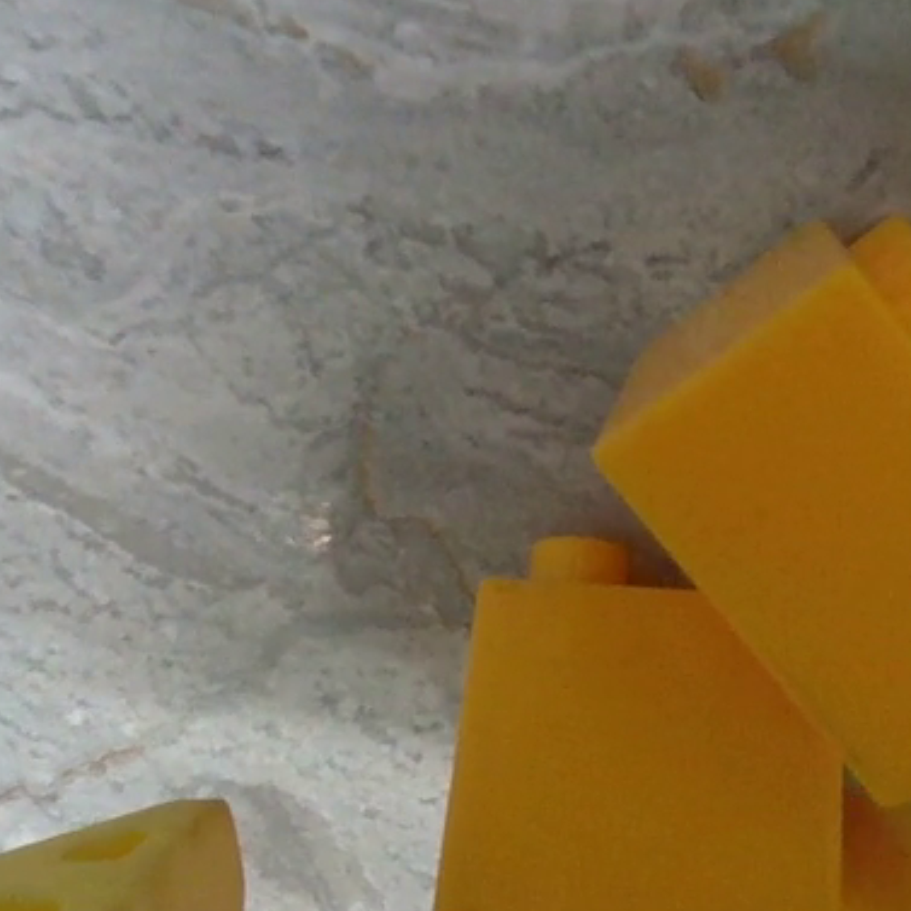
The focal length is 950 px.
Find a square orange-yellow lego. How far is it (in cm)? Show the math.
Location: (639, 774)
Opposite edges: (460, 730), (842, 785)
Span in the image = sqrt((842 - 460)^2 + (785 - 730)^2) = 386 px
Actual span: about 3.2 cm
Depth = focal length * actual span / span in the image = 950 * 3.2 / 386 = 7.9 cm
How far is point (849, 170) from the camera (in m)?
0.08
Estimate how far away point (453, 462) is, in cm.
9.5
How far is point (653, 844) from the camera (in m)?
0.07
